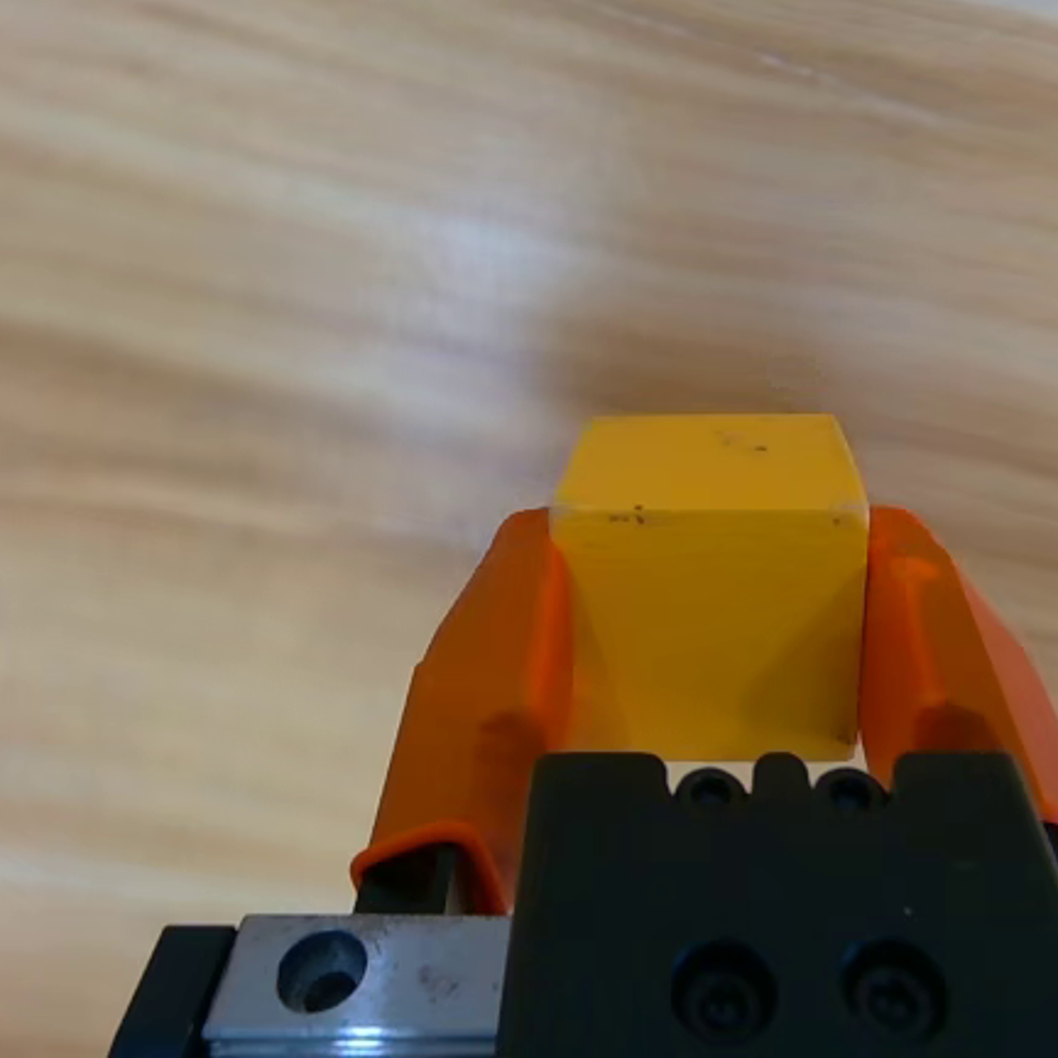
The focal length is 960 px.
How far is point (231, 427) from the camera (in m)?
0.179
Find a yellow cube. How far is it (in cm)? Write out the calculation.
Location: (706, 532)
Endpoints: (571, 586), (863, 586)
Apparent size = 863 - 571 = 292 px
Actual size ≈ 3.9 cm
Depth = focal length × actual size / apparent size = 960 × 3.9 / 292 = 12.8 cm
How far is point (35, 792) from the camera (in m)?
0.207
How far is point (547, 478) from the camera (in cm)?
18.5
